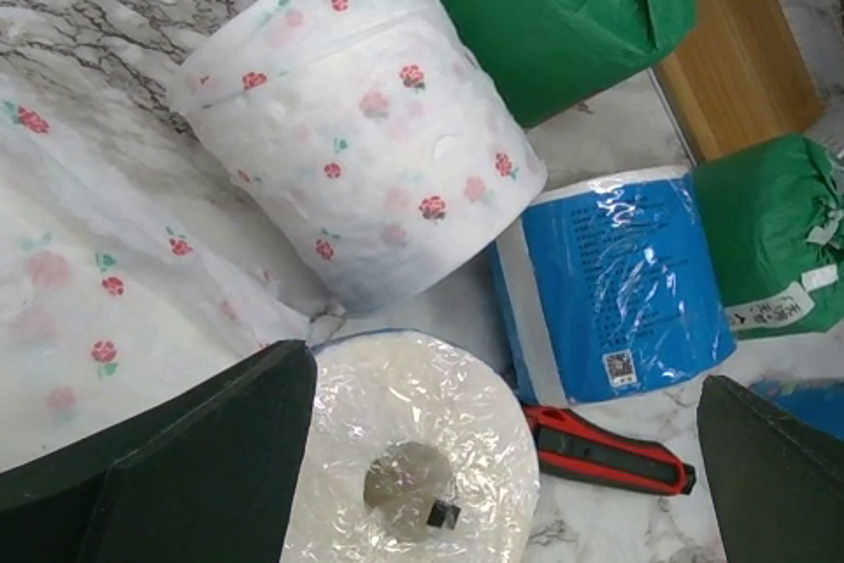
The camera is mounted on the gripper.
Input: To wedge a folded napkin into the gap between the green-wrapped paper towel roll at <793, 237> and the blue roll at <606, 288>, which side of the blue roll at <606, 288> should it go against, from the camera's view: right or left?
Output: Right
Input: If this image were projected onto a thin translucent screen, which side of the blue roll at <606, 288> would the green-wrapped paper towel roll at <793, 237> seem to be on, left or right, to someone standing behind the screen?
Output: Left
